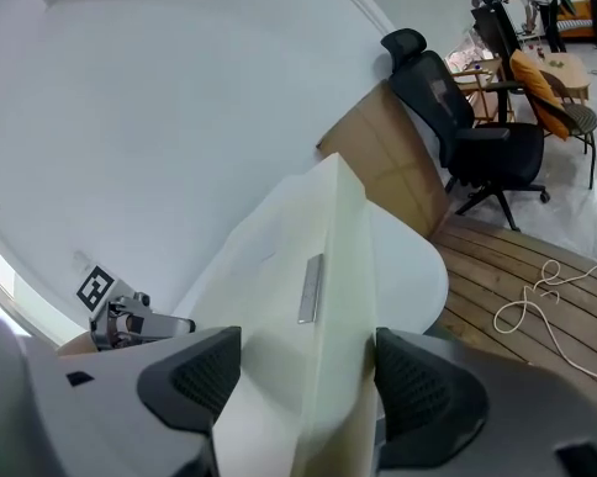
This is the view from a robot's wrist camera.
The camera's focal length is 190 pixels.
> Estimate the camera's range to the spot at 402,179.
1. 935 millimetres
2. 642 millimetres
1.
> Compute the norm of the vector from the spot at 454,301 to the spot at 230,121.
1. 1282 millimetres
2. 2020 millimetres
3. 813 millimetres
1.
> Does the camera see the spot at 454,301 at a greater distance than the spot at 230,121?
1. No
2. Yes
2.
> Quick sanity check: the spot at 436,199 more than 2000 millimetres out from the camera?
1. Yes
2. No
2.
> What's the z-distance of the spot at 427,114 from the camera?
1. 1204 millimetres
2. 710 millimetres
2.
